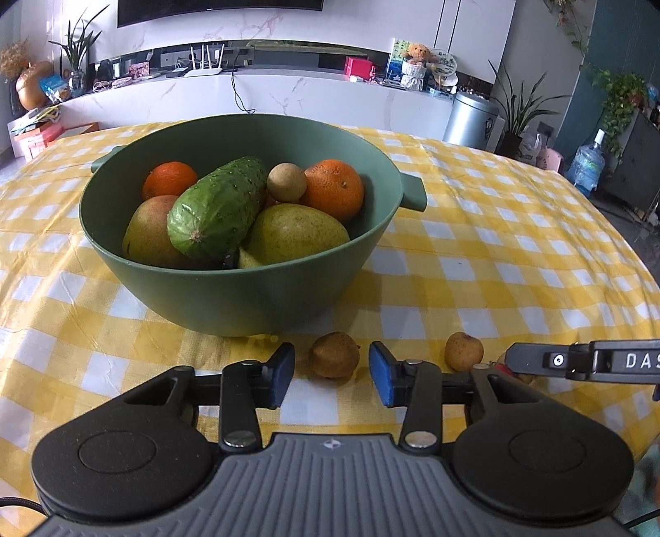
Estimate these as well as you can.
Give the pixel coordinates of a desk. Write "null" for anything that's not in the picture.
(x=515, y=256)
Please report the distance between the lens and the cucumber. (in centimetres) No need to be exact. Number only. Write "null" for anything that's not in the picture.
11
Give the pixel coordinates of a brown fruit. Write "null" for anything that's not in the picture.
(x=334, y=355)
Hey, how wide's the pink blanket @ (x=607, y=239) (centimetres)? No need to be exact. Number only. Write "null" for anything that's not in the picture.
null
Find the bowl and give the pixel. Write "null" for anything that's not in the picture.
(x=231, y=289)
